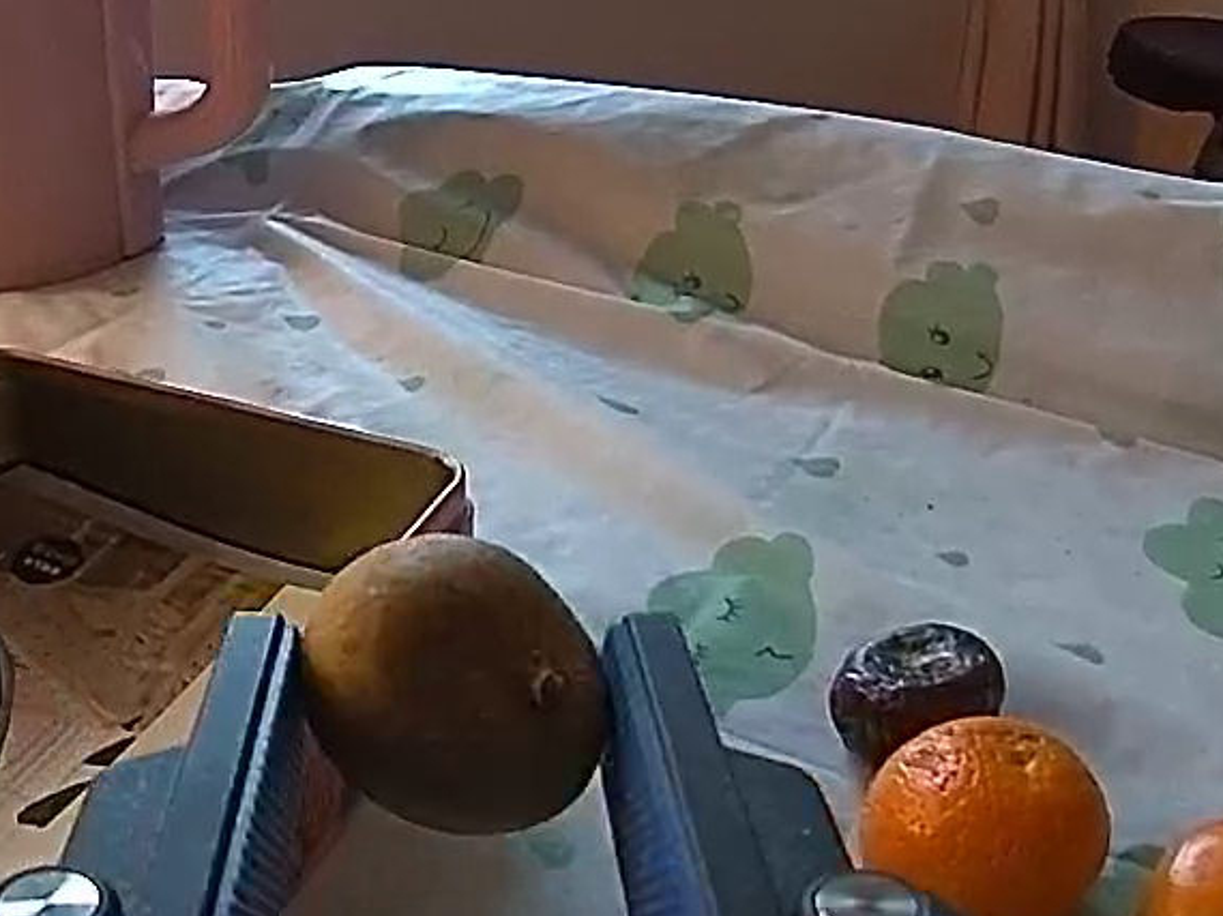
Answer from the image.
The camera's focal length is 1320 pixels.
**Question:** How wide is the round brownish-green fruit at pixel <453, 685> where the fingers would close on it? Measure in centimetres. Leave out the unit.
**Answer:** 2.6

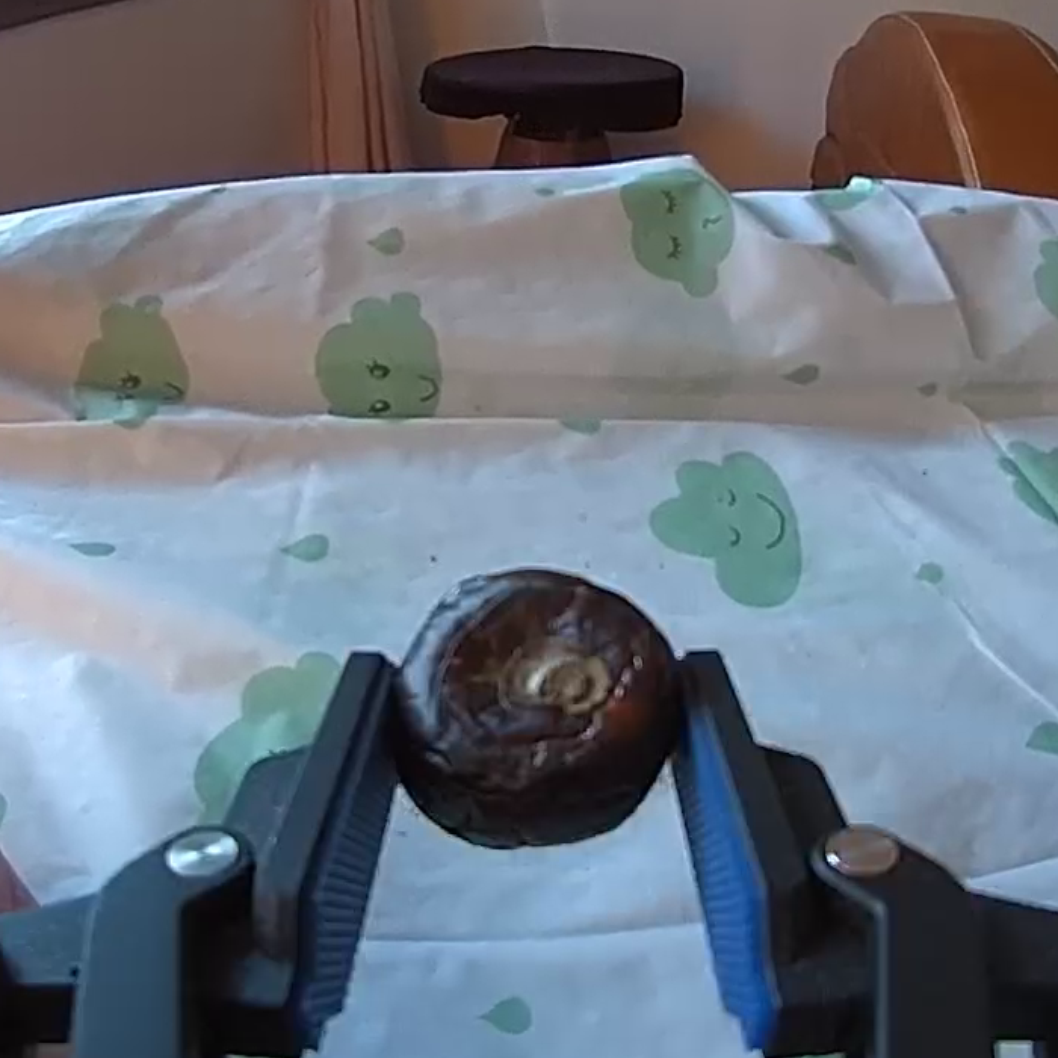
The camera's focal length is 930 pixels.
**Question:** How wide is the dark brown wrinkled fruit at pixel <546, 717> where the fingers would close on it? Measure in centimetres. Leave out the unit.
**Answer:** 3.3

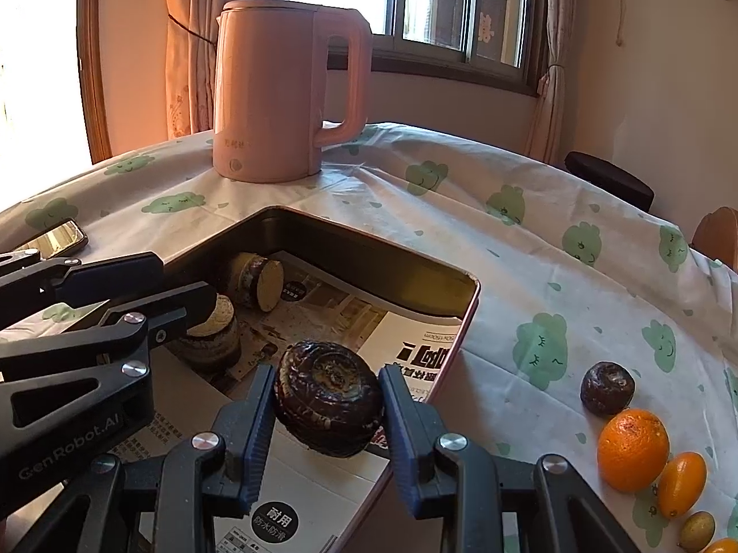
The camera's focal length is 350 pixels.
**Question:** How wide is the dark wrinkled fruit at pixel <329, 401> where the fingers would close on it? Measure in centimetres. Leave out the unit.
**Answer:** 3.5

